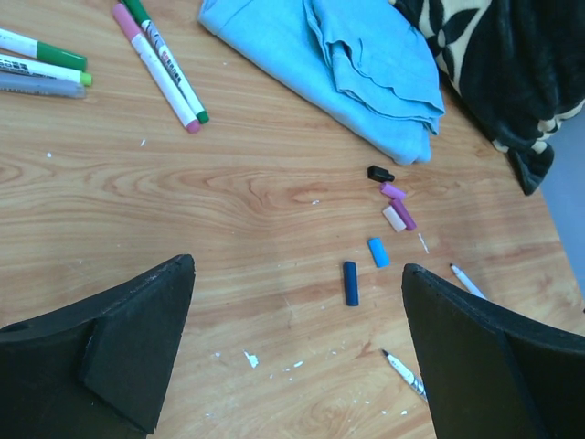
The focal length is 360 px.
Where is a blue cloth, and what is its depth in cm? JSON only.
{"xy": [352, 57], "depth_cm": 39.9}
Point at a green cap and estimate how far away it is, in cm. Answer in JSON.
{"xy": [49, 54], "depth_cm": 25.6}
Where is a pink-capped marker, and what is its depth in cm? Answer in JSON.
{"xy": [129, 26], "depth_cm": 29.8}
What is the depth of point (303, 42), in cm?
38.3
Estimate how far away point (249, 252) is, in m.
0.303
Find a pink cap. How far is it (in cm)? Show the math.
Location: (387, 187)
Endpoints: (380, 185), (404, 197)
Span in pixels = √((404 - 380)² + (197 - 185)²) = 27 px
True span ≈ 3.3 cm
Distance = focal length × true span / span in pixels = 360 × 3.3 / 27 = 44.0 cm
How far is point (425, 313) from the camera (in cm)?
12.0
